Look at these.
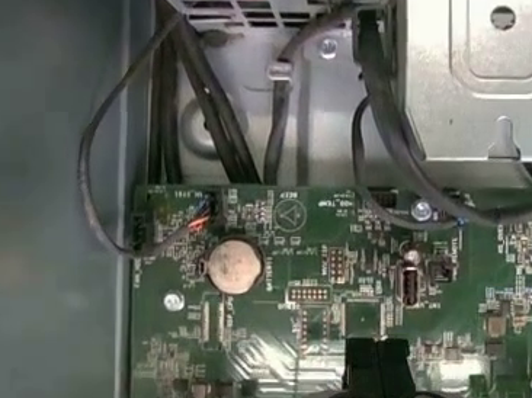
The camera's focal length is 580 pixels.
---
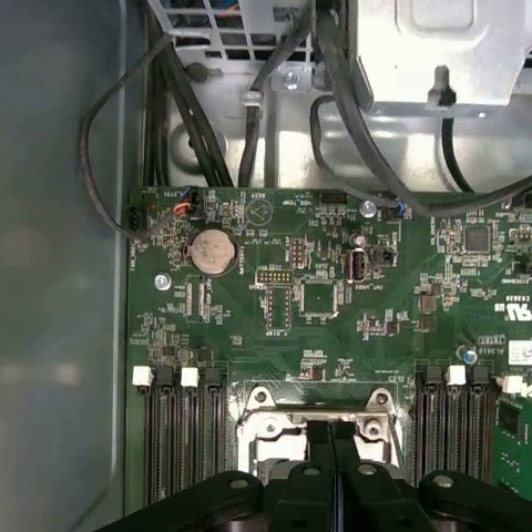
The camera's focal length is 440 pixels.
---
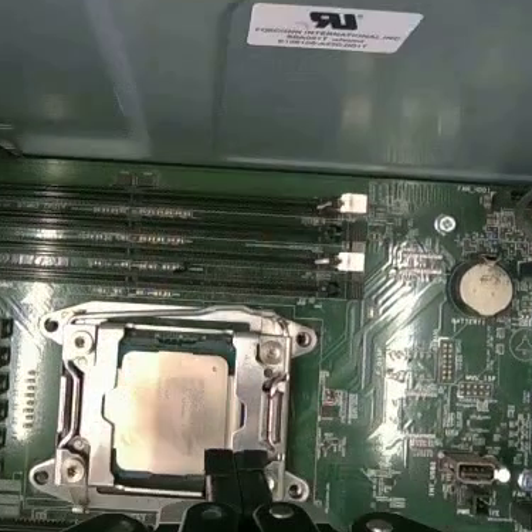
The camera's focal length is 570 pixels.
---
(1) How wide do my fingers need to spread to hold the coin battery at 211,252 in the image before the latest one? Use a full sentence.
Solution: A gripper closing on the coin battery at 211,252 in the image before the latest one needs an opening of about 2.0 cm.
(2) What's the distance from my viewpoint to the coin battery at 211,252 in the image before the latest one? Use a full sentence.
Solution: The estimated depth of the coin battery at 211,252 in the image before the latest one from the camera is 19.8 cm.
